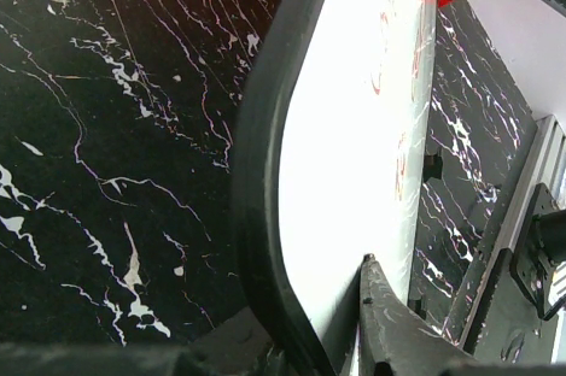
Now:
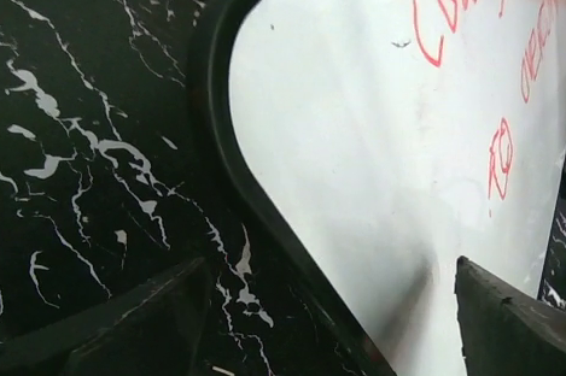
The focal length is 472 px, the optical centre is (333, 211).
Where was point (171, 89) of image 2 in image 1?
[28, 86]
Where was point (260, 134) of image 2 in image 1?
moved
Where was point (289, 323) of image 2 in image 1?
[187, 330]
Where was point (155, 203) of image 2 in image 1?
[21, 218]
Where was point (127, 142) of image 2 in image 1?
out of view
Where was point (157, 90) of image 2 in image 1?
[10, 88]
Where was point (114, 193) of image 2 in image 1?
out of view
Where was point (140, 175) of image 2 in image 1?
out of view
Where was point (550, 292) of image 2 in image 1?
[429, 265]
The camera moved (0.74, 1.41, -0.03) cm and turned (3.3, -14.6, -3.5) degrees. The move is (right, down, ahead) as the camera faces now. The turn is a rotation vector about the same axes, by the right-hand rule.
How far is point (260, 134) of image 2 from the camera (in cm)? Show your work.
Same point in image 1: it moved, so can't triangulate
Depth ~ 8.8 cm
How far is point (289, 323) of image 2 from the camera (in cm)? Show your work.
Same point in image 1: (187, 330)
Lens distortion: small
With the camera's turn undone = (187, 330) rotated by (-3.3, 14.6, 3.5) degrees = (303, 348)
Disparity in y = 348 - 323 = 25 px
Pixels from centre = 348 - 211 = 137 px
Depth = (focal length * move down - pixels from centre * move ahead) / disparity = (472 * 1.41 - 137 * (-0.03)) / 25 = (665.52 - (-4.11)) / 25 = 669.63 / 25 = 26.8 cm
